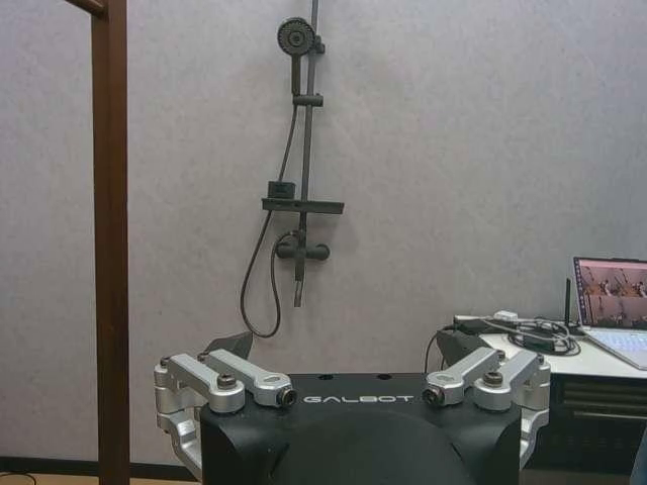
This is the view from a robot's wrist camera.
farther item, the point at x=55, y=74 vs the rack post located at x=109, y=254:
The point at x=55, y=74.
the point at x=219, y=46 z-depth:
1.41 meters.
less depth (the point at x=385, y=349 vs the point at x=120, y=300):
The point at x=120, y=300.
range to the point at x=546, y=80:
1.41 meters.
